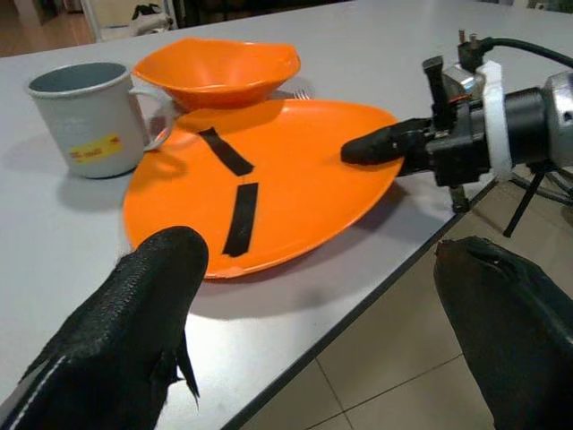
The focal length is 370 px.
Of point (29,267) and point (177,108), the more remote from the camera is point (177,108).
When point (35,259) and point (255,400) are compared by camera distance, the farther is point (35,259).
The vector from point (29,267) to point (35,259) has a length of 0.3 inches.
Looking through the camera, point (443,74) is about 10.7 inches away.
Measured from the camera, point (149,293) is 2.6 inches away.
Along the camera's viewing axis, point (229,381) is 7.7 inches out.
